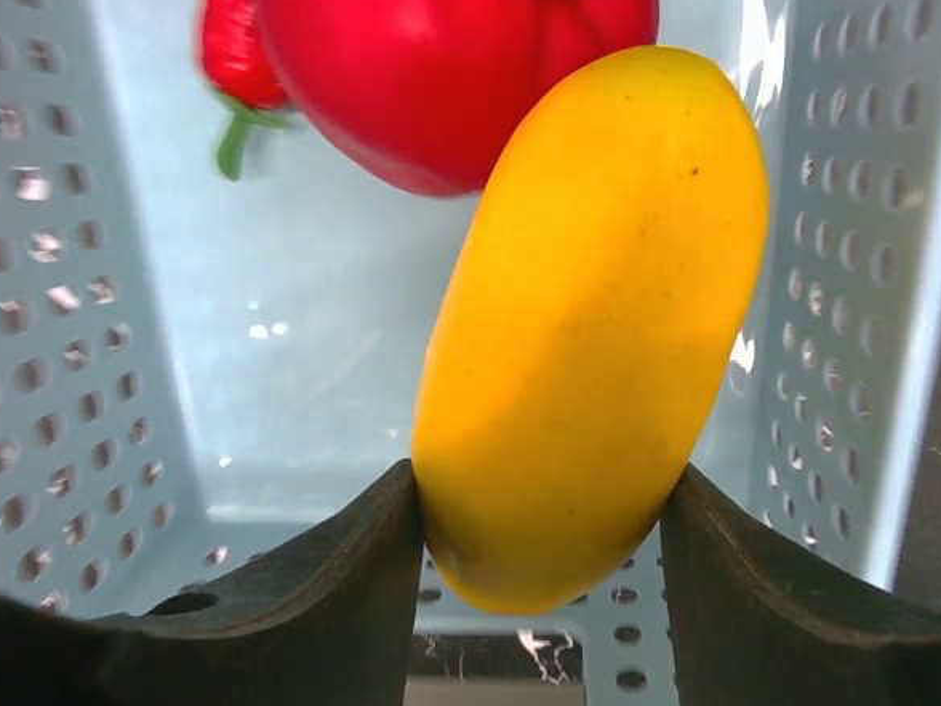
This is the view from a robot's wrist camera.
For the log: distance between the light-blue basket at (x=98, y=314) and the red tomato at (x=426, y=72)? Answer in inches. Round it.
5 in
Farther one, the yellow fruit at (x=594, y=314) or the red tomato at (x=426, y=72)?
the red tomato
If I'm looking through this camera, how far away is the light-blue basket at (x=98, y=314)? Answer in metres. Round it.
0.19 m
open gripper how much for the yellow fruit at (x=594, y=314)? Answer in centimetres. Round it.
5 cm
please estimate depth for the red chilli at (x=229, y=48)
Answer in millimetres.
165 mm
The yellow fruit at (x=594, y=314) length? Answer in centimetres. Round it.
11 cm
